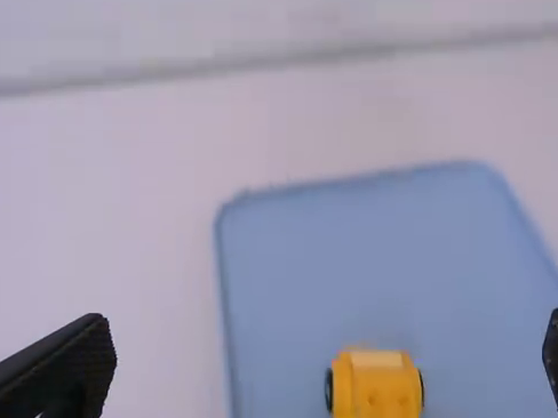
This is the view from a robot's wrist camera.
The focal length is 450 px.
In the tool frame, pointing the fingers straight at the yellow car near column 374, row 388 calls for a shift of 2.8cm right and 15.4cm down.
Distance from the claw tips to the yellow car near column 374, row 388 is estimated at 19.1cm.
